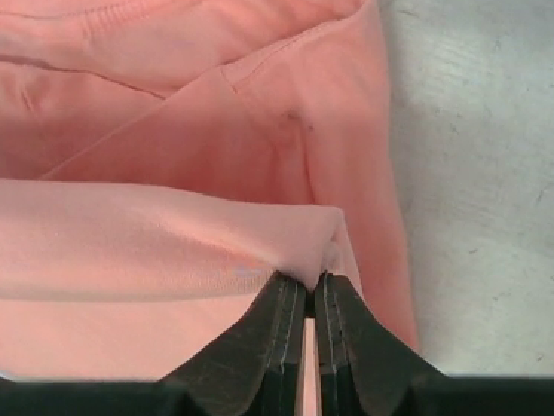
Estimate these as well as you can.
Note to self: check how much farther point (504, 70) is from the camera than point (281, 283). [cm]

7.9 cm

Note to self: check how much farther point (499, 317) is from the camera than point (52, 31). [cm]

4.3 cm

Note to self: check how much farther point (545, 239) is from the camera than point (337, 296). [cm]

12.3 cm

Find the depth of point (473, 100). [cm]

21.7 cm

Give the 3D distance separating point (504, 70) and point (473, 100). [cm]

1.6 cm

How much is the distance from point (337, 296) to point (545, 239)? [cm]

16.0 cm

